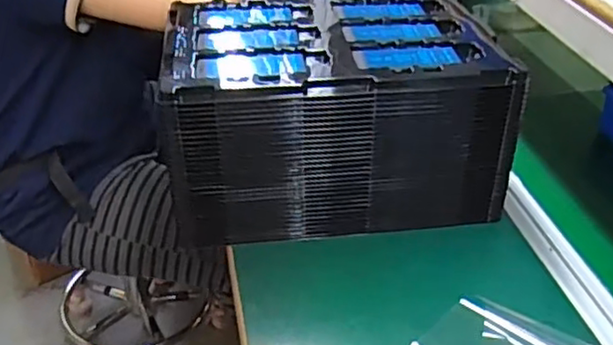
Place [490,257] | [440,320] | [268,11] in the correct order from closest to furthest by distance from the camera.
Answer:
[440,320]
[490,257]
[268,11]

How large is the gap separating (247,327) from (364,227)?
0.174 metres

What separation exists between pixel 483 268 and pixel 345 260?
13.0cm

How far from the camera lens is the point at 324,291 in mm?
600

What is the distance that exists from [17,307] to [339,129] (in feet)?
3.987

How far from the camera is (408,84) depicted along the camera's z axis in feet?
1.955

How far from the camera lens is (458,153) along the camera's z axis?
639 mm

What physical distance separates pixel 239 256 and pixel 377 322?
0.502 ft

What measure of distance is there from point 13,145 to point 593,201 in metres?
0.859

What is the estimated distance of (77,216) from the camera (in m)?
1.030

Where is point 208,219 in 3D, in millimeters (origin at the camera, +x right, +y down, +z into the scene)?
(-96, 46, 640)

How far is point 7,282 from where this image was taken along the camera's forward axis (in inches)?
61.60

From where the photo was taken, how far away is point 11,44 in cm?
96.1

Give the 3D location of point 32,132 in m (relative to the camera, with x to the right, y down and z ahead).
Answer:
(-0.422, -0.061, 1.016)

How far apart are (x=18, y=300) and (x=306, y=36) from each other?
1197 mm

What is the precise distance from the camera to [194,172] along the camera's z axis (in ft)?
1.969

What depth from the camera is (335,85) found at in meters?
0.591

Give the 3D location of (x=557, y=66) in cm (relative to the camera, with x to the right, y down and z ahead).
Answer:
(37.8, -16.0, 98.1)

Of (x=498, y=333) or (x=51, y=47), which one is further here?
(x=51, y=47)

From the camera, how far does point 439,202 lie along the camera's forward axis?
667 mm

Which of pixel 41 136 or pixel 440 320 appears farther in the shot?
pixel 41 136

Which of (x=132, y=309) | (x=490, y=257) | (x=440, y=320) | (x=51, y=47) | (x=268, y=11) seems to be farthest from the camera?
(x=132, y=309)
